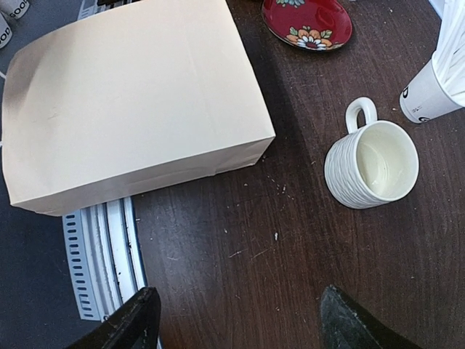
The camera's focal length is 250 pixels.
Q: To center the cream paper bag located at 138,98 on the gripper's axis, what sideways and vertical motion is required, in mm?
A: In the gripper's frame, pointing the fingers straight at the cream paper bag located at 138,98 calls for a shift of 94 mm left and 65 mm up.
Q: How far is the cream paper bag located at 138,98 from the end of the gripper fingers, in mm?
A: 197 mm from the fingertips.
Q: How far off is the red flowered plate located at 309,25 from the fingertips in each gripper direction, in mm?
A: Travel 119 mm right, 173 mm up and 357 mm forward.
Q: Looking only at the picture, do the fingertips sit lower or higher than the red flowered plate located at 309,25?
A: The fingertips are lower in the picture.
